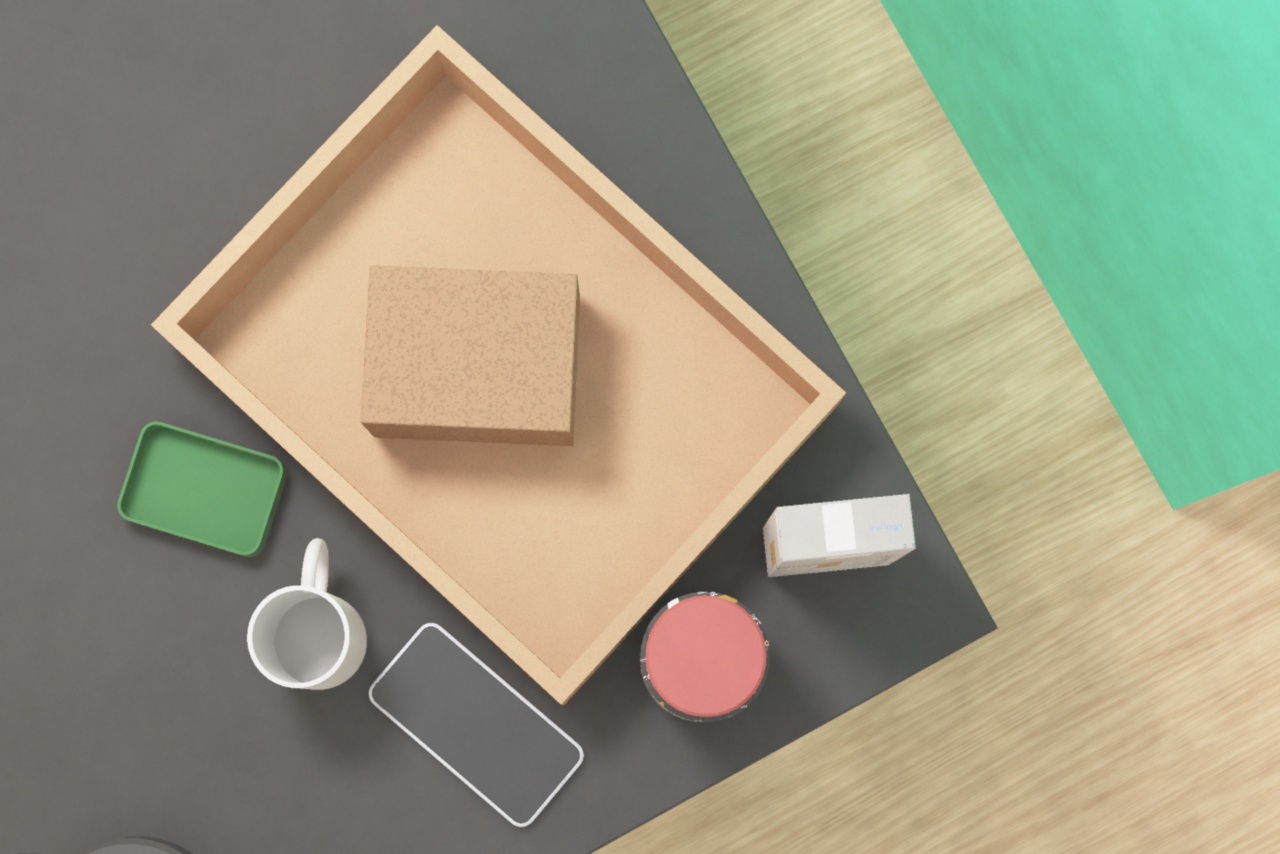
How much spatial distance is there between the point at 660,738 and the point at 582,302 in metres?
0.329

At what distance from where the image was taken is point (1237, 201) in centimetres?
182.3

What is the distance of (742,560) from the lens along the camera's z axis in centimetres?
174.2

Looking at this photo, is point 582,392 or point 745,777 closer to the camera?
point 582,392

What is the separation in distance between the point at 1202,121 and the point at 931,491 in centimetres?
74.3

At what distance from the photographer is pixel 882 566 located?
1.742m

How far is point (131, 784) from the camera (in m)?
1.720

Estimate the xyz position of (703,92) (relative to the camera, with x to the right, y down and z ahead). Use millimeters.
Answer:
(68, -359, 2526)

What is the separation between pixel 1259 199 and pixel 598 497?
0.548 meters

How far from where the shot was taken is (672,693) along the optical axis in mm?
1606

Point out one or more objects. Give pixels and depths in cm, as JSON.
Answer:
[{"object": "mug", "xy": [307, 631], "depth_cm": 173.0}, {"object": "tray", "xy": [202, 489], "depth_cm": 174.4}]

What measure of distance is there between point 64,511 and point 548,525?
359 mm

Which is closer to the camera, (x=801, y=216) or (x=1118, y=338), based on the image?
(x=1118, y=338)

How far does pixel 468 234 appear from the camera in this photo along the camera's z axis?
1.768 metres

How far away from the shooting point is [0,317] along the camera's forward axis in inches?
69.40

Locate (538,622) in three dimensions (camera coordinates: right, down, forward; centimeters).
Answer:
(-7.5, 14.4, 173.3)

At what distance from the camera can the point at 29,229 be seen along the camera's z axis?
177.1cm
